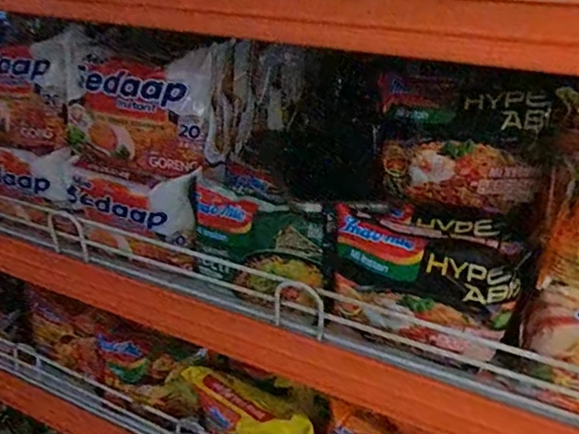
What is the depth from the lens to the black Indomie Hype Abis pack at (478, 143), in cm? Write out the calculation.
Edges: (382, 131), (555, 131)
True size across the line of sight ≈ 12.8 cm
Size in the image = 555 - 382 = 173 px
Focal length ≈ 520 px
Distance = focal length × true size / size in the image = 520 × 12.8 / 173 = 38.5 cm
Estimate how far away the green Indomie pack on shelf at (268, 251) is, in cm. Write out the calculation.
Edges: (196, 225), (325, 263)
True size across the line of sight ≈ 10.4 cm
Size in the image = √((325 - 196)² + (263 - 225)²) = 134 px
Distance = focal length × true size / size in the image = 520 × 10.4 / 134 = 40.4 cm
